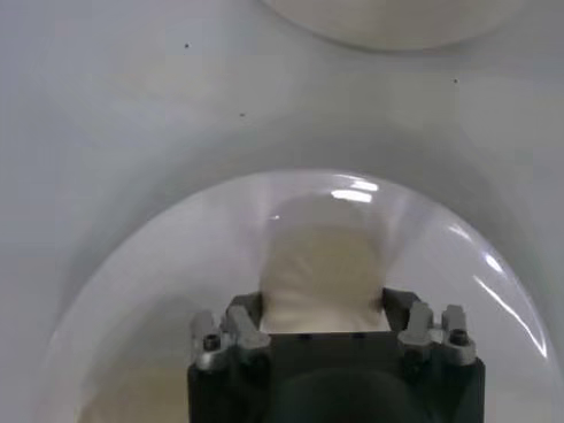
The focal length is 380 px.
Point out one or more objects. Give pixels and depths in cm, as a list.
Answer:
- plate (163, 282): 18.6 cm

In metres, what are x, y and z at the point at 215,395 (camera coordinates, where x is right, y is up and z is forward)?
(-0.024, -0.066, 0.137)

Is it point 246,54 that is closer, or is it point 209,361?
point 209,361

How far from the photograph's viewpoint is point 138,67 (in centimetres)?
20.5

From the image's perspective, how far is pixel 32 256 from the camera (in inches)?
7.71

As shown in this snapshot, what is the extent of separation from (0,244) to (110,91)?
3.67 inches

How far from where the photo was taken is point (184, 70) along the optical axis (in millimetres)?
203

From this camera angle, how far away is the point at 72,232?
0.643ft

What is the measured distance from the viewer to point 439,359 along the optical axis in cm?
14.7

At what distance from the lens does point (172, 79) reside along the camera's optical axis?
20.3 centimetres

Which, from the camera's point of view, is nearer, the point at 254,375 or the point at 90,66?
the point at 254,375

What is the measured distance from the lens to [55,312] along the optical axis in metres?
0.19

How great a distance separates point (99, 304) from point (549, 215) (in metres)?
0.23

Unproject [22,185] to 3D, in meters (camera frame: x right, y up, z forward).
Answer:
(-0.130, 0.013, 0.201)

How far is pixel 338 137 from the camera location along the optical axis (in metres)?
0.19

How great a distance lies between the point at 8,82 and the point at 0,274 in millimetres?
98

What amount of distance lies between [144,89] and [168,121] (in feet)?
0.07
